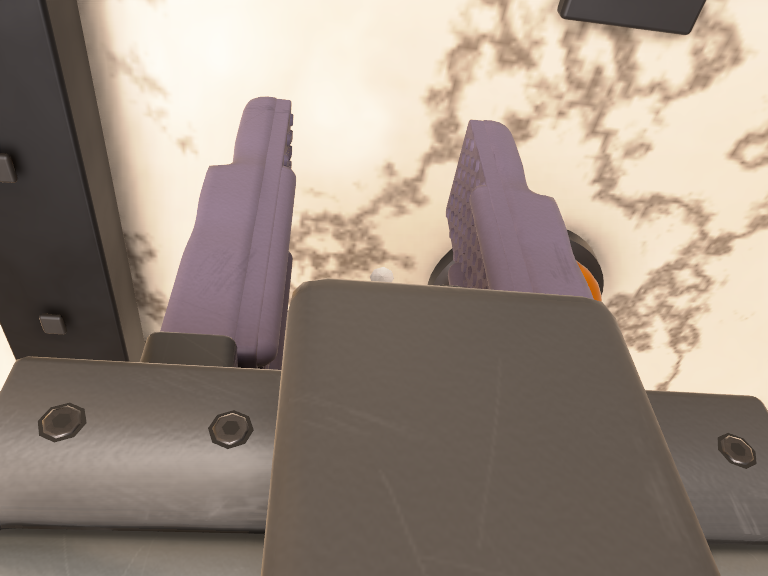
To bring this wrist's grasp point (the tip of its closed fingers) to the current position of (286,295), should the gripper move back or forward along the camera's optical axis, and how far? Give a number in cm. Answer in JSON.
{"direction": "back", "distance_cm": 2.4}

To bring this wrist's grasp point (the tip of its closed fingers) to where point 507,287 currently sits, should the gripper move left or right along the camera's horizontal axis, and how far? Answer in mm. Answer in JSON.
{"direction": "right", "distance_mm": 24}

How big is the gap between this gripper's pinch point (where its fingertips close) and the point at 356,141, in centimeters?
10.8

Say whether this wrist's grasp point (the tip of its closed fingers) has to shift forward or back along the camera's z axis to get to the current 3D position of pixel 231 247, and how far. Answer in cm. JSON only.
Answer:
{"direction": "back", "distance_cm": 5.2}

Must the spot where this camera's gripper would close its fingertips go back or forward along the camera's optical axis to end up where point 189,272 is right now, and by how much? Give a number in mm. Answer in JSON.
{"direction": "back", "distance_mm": 57}

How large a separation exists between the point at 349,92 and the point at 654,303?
0.671 feet

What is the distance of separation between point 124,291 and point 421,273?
5.68 inches

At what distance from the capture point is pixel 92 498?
61 mm

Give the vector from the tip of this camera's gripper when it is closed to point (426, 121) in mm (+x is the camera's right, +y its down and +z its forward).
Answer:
(20, -36, 99)

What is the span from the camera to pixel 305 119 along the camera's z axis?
0.822 ft

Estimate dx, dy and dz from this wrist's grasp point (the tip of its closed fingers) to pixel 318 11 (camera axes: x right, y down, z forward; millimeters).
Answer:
(-21, -66, 66)

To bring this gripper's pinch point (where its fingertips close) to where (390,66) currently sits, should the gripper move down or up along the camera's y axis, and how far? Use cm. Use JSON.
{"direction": "up", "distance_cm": 5.2}

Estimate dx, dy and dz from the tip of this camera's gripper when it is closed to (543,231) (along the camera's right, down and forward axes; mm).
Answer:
(33, 22, -37)

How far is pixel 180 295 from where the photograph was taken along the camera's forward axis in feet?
0.310

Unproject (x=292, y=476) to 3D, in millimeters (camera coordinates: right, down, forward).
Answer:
(-6, 13, 43)

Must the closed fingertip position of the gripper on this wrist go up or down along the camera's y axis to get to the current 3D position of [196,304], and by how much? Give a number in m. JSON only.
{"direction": "down", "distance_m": 0.035}

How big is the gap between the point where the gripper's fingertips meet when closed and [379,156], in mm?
112

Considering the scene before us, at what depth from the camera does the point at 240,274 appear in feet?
0.324

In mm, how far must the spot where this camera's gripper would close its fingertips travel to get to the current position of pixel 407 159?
114

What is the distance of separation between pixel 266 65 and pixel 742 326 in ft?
0.970
